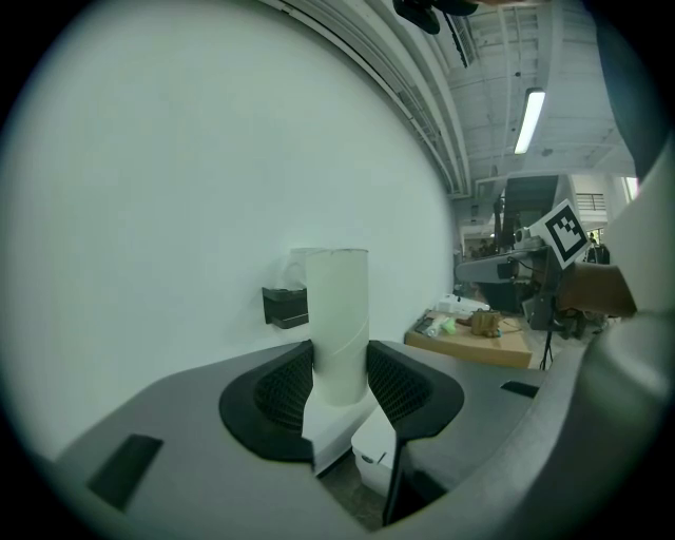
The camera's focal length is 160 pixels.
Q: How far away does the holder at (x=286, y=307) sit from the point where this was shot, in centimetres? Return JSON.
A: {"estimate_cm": 39.3}
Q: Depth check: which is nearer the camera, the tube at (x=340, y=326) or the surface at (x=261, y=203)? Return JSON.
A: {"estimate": "tube at (x=340, y=326)"}
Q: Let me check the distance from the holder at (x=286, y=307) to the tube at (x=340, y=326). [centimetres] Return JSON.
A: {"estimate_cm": 34.1}
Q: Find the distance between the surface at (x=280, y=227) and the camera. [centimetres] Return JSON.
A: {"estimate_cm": 41.0}
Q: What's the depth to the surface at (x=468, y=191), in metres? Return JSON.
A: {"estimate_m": 2.871}
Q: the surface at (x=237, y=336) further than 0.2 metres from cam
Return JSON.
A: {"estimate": true}
